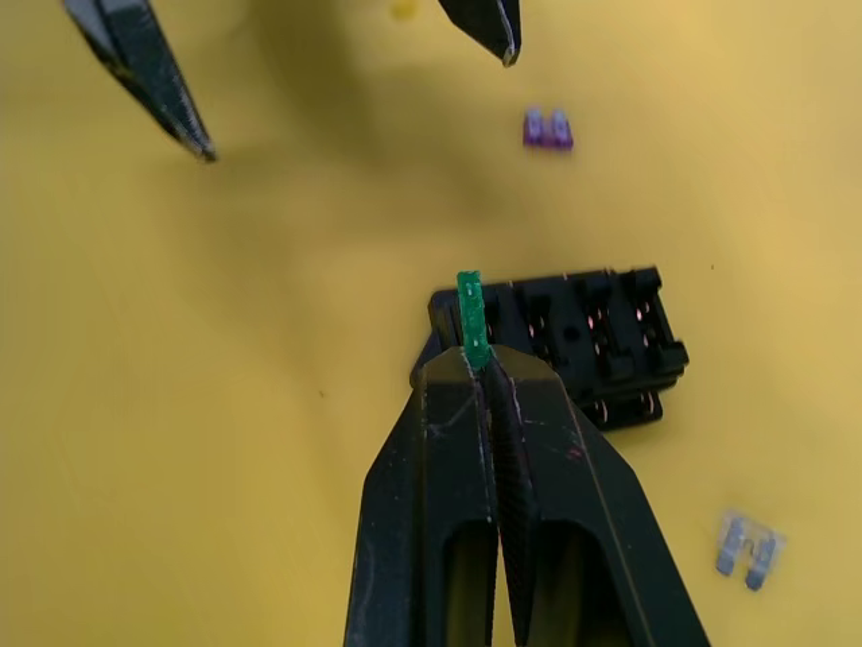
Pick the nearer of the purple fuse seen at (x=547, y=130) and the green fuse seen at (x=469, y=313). green fuse
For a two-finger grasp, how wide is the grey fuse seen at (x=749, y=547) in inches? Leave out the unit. 0.7
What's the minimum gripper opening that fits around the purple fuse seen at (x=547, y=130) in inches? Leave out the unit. 0.7
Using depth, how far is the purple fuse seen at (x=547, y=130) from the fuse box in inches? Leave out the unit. 3.7
